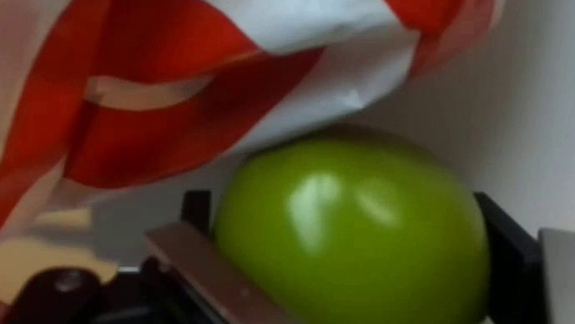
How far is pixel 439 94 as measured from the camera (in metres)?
0.174

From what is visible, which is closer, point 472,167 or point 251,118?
point 251,118

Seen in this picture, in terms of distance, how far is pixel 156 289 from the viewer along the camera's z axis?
112mm

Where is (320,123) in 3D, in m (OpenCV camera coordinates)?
(0.007, -0.009, 0.135)

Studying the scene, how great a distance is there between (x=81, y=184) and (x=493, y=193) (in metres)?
0.115

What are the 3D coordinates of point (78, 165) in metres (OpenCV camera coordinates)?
(-0.054, 0.001, 0.153)

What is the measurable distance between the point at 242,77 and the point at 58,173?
5.3 cm

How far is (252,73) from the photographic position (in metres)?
0.135

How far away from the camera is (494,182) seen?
0.180 metres

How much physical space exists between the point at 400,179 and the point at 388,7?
39mm

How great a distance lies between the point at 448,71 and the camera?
0.563 ft

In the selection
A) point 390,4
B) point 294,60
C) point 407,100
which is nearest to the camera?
point 390,4

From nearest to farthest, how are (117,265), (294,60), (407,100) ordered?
1. (294,60)
2. (407,100)
3. (117,265)

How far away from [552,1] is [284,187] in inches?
3.48

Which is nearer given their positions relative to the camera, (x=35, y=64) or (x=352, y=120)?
(x=35, y=64)

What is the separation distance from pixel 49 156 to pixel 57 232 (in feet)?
0.252

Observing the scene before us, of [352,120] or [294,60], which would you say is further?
[352,120]

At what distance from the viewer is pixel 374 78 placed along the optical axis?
0.124 metres

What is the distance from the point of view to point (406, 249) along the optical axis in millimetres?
126

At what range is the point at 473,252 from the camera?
0.441 ft

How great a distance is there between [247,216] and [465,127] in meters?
0.075

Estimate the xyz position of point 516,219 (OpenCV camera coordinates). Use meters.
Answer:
(0.065, 0.016, 0.183)

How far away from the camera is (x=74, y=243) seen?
20.2cm
